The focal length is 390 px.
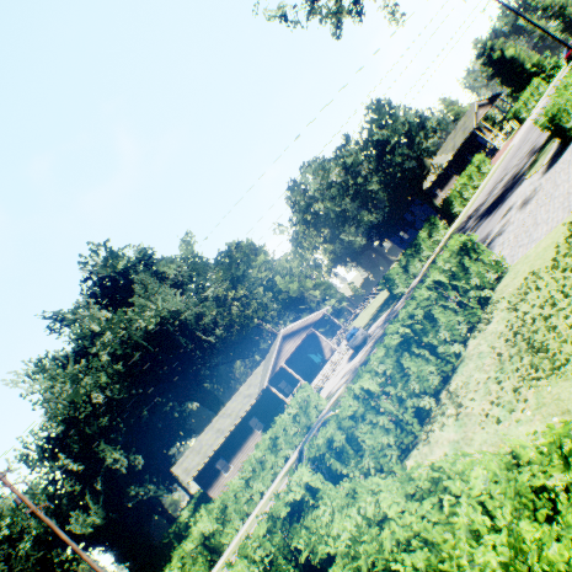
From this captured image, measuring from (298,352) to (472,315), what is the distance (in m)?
33.5

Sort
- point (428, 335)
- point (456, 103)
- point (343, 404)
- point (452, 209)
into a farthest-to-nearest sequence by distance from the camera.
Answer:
point (456, 103) → point (452, 209) → point (428, 335) → point (343, 404)

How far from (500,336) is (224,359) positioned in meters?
60.4

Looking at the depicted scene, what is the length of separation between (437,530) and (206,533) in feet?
75.6

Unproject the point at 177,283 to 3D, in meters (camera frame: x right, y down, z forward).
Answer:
(-18.43, -0.28, 67.25)

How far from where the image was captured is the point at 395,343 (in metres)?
10.7

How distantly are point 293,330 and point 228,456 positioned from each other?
45.6ft

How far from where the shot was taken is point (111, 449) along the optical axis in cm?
4617

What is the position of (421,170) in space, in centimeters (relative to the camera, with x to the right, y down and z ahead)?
(1328, -1128, 3889)

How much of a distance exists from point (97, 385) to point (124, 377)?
7.12 m

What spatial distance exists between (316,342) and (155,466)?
26.0 meters

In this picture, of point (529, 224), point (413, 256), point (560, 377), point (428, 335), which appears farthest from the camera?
point (413, 256)

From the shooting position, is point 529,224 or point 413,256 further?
point 413,256

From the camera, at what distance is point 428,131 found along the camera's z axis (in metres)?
42.3

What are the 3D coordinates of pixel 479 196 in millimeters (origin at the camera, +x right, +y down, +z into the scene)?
(16901, -7796, 34531)

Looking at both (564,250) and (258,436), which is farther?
(258,436)

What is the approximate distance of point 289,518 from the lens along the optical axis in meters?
8.23

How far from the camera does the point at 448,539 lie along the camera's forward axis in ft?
8.51

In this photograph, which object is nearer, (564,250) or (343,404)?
(564,250)

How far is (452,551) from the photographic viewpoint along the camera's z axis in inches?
101

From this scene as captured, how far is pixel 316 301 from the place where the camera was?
69.6 metres

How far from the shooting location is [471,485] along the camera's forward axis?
118 inches

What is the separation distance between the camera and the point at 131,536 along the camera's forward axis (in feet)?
156
